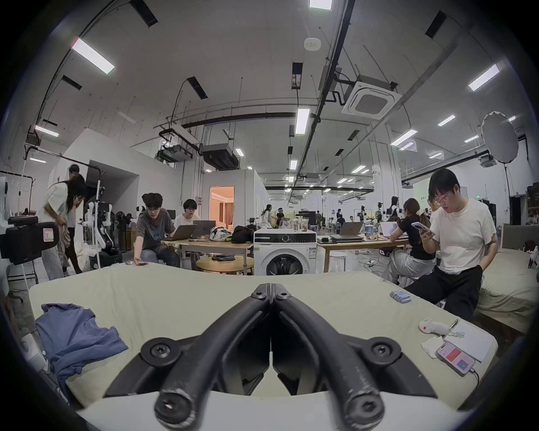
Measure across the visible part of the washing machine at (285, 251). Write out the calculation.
Actual size ≈ 57.9 cm
Endpoints: (253, 251), (316, 251)
Apparent size = 316 - 253 = 63 px
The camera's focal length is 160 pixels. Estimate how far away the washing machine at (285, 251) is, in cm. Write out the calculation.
Depth = focal length * actual size / apparent size = 160 * 57.9 / 63 = 147.0 cm
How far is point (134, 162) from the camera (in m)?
3.560
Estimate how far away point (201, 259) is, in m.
2.000
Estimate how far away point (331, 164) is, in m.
8.356
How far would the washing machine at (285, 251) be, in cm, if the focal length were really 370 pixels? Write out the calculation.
Depth = focal length * actual size / apparent size = 370 * 57.9 / 63 = 340.0 cm
